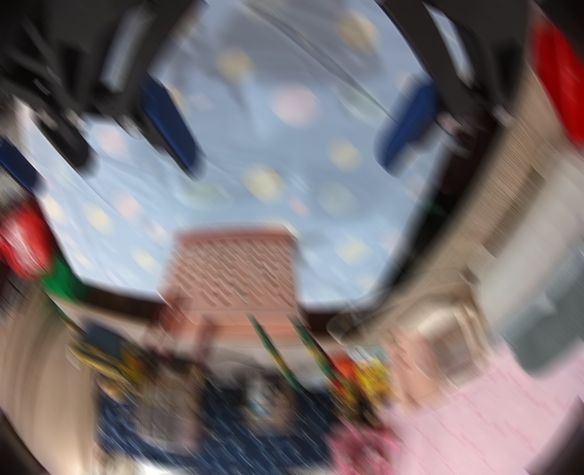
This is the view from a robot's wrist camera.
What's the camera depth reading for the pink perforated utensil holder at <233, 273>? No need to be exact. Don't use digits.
Twenty-seven centimetres
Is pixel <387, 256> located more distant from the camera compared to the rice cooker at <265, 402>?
No
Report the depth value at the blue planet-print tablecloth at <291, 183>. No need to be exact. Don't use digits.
Twenty-eight centimetres
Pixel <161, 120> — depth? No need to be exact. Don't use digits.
Seven centimetres
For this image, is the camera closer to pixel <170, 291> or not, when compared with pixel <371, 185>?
Yes
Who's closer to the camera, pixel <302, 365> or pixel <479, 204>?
Pixel <479, 204>
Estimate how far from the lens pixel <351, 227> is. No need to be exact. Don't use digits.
Thirty-four centimetres
